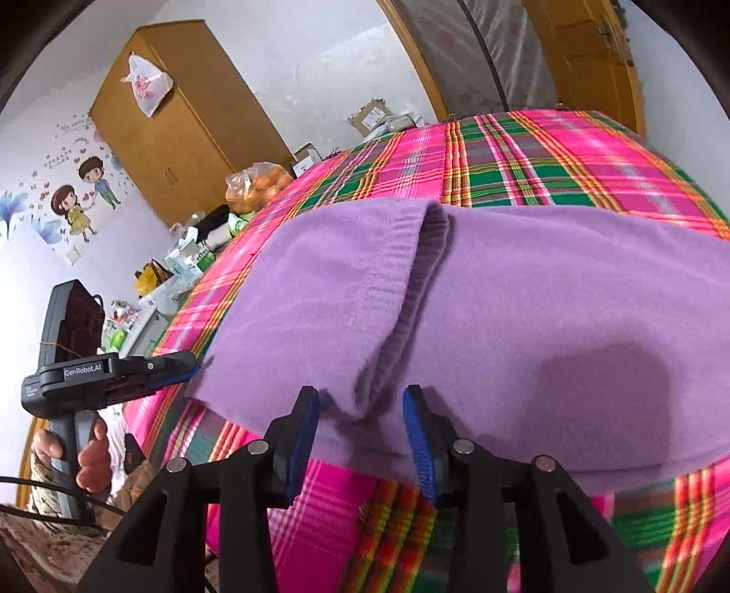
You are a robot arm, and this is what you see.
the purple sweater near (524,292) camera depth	5 inches
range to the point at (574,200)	7 inches
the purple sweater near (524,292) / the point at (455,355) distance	2 inches
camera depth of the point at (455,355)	5 inches
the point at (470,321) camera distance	5 inches
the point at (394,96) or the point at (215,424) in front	the point at (215,424)
